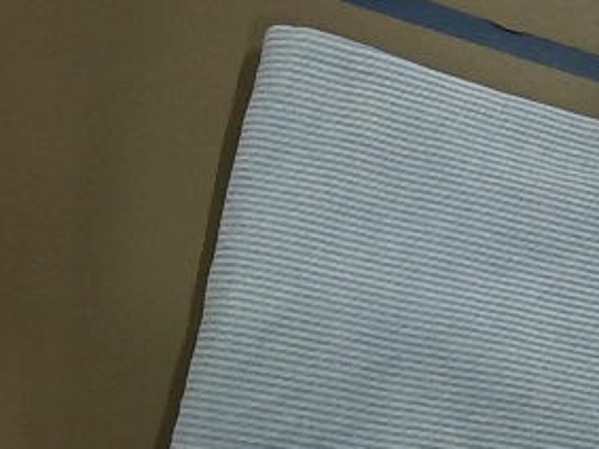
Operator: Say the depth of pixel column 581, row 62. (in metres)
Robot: Roughly 0.352 m.
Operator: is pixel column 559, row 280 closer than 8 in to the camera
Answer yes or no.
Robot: No
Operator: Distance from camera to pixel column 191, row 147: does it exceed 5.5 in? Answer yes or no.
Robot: Yes
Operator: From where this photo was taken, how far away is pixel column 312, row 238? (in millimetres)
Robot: I'd say 319 mm.
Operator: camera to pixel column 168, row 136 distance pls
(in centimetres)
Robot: 32.3 cm, roughly.
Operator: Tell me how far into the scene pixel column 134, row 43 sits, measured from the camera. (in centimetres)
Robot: Around 32.8 cm.
